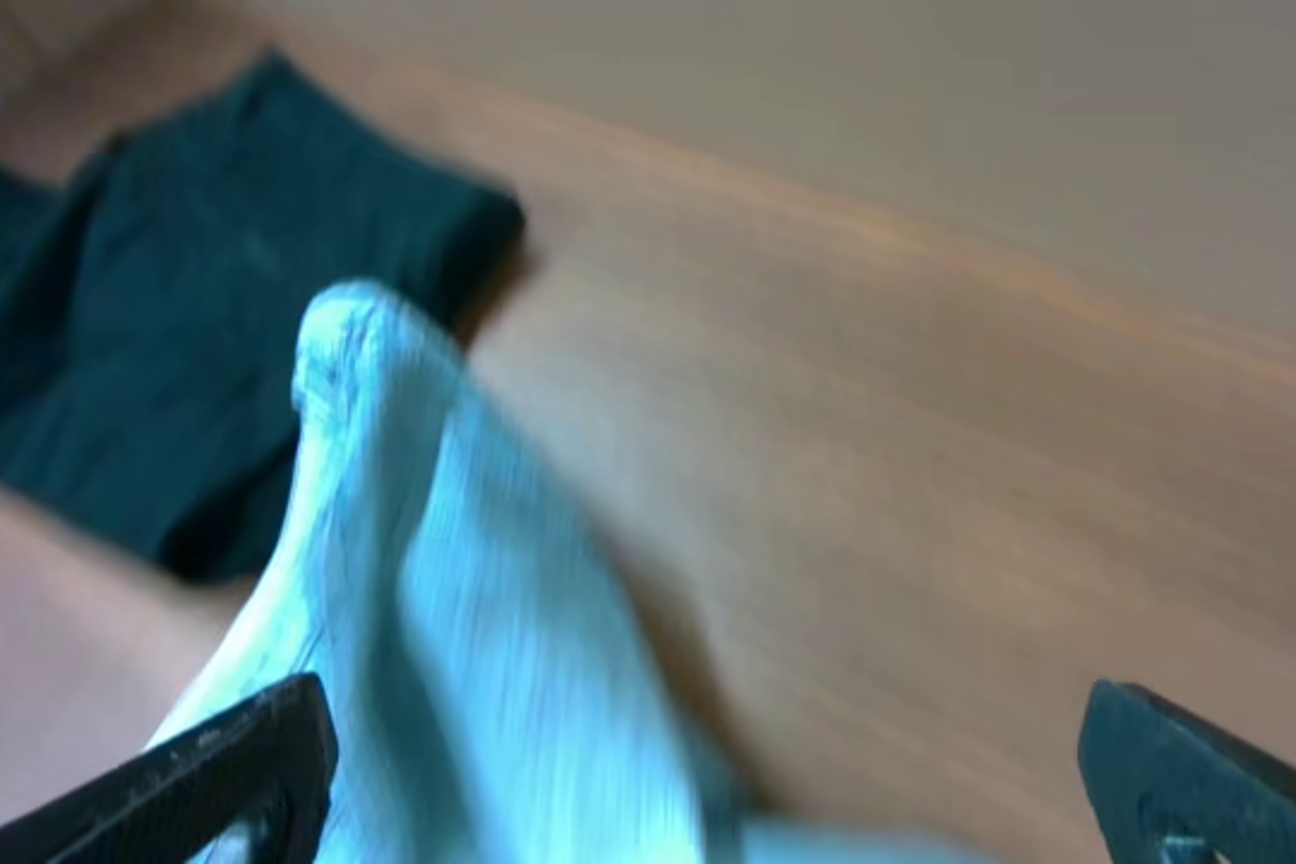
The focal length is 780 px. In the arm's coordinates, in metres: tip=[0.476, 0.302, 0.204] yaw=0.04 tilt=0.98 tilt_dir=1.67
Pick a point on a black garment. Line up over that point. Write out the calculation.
Black garment: pixel (147, 274)
Going straight down, the gripper lands at: (772, 842)
Error right in the picture: about -0.311 m
Error up in the picture: about 0.250 m
Picture right, in the arm's axes = (cos(yaw), sin(yaw)) = (cos(0.04), sin(0.04)) = (0.999, 0.040)
Picture up, in the arm's axes = (-sin(yaw), cos(yaw)) = (-0.040, 0.999)
Move = error right * picture right + error up * picture up = -0.311 * (0.999, 0.040) + 0.250 * (-0.040, 0.999) = (-0.321, 0.237) m
Target = tip + move = (0.476, 0.302) + (-0.321, 0.237) = (0.155, 0.539) m
Length of the move = sqrt((-0.321)^2 + 0.237^2) = 0.399 m
Already lined up (within 0.02 m)? 0.399 >= 0.02, so no
